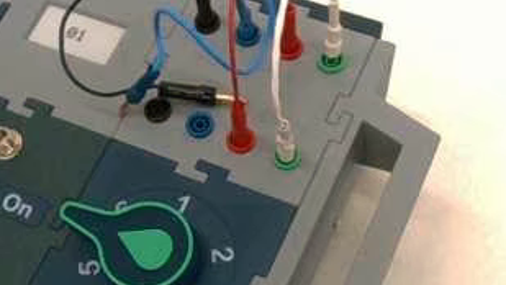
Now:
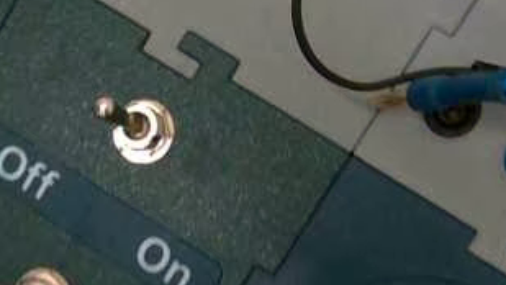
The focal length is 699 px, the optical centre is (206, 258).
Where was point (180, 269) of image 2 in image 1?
[26, 207]
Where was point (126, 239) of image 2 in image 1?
out of view
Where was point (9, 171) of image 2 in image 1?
out of view
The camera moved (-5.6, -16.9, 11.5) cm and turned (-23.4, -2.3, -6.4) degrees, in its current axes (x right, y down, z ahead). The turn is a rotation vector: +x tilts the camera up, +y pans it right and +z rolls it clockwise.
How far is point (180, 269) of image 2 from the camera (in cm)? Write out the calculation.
Same point in image 1: (26, 207)
Lens distortion: small
Without the rotation = (26, 207) rotated by (23.4, 2.3, 6.4) degrees = (60, -126)
Shift in y = -126 - 269 = -395 px
Pixels from centre = -126 - 258 = -384 px
Depth = (focal length * move down - pixels from centre * move ahead) / shift = (699 * (-16.9) - (-384) * 11.5) / (-395) = (-11813.1 - (-4416)) / (-395) = -7397.1 / (-395) = 18.7 cm
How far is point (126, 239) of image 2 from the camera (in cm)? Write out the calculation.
Same point in image 1: out of view, so can't triangulate
Depth ≈ 18.8 cm
